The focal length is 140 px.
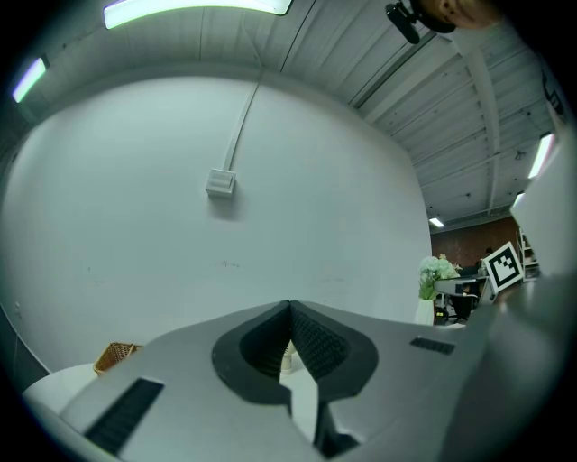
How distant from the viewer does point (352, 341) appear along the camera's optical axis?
4.9 cm

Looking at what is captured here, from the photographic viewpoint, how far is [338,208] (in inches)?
24.93

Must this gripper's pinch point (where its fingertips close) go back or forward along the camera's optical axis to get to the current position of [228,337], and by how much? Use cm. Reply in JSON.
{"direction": "back", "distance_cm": 5.5}

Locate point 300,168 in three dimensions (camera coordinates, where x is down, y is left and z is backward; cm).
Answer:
(-29.7, -5.5, -59.7)

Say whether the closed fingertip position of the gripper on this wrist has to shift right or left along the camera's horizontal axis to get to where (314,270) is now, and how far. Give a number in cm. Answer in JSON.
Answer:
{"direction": "right", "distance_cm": 9.3}

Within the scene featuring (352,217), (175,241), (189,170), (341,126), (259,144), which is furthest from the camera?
(341,126)

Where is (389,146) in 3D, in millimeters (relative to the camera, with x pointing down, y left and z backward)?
(-922, -1087, -1123)

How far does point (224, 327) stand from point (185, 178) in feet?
1.80

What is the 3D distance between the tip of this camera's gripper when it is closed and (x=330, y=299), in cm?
50.6

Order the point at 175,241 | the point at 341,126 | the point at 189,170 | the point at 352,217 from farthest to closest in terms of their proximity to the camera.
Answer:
1. the point at 341,126
2. the point at 352,217
3. the point at 189,170
4. the point at 175,241

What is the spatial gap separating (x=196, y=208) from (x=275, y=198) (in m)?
0.29

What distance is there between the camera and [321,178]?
0.63 meters

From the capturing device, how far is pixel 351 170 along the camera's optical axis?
0.73 meters

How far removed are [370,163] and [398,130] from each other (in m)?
1.14

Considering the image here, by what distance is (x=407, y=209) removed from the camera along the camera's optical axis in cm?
96.1

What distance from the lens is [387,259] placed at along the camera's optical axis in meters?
0.72

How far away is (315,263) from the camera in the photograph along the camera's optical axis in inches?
21.08

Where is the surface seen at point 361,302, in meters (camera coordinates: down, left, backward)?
(0.354, -0.365, -0.589)

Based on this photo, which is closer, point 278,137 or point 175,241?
point 175,241

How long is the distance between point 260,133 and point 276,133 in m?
0.09

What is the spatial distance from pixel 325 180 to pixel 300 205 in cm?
21.6

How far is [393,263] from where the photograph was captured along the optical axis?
0.74 m

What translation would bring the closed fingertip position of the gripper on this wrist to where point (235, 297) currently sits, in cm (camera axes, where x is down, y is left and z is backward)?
(16.1, 18.2, -29.6)

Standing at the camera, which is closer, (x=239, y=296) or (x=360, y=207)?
(x=239, y=296)

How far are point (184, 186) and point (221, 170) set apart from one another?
0.15m

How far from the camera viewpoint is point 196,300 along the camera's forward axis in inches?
14.11

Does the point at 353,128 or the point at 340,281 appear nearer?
the point at 340,281
